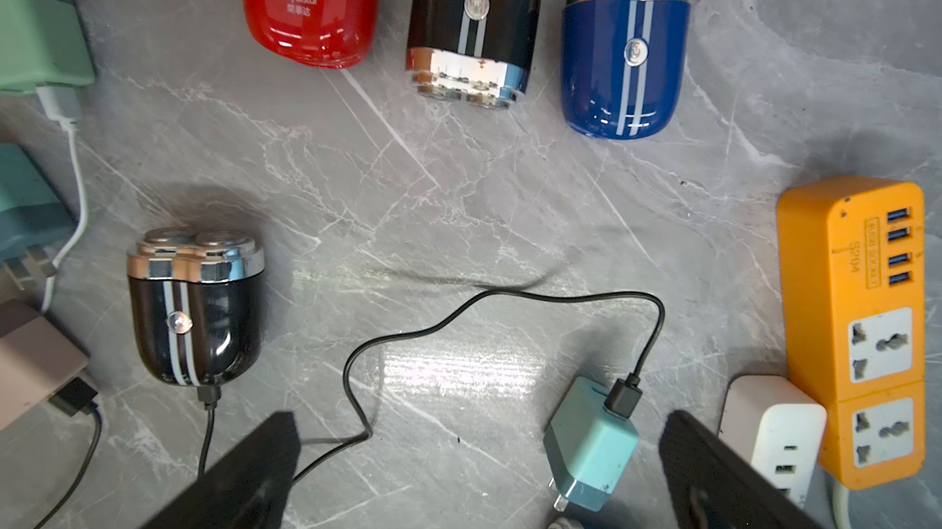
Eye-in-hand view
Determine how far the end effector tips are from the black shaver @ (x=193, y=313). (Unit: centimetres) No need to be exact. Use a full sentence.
The black shaver @ (x=193, y=313) is located 15 cm from the end effector's fingertips.
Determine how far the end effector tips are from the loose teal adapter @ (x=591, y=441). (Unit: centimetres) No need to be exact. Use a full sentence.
The loose teal adapter @ (x=591, y=441) is located 12 cm from the end effector's fingertips.
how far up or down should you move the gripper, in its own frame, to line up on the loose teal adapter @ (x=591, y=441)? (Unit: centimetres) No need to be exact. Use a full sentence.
The up/down offset of the loose teal adapter @ (x=591, y=441) from the tool axis, in the end effector's frame, is 9 cm down.
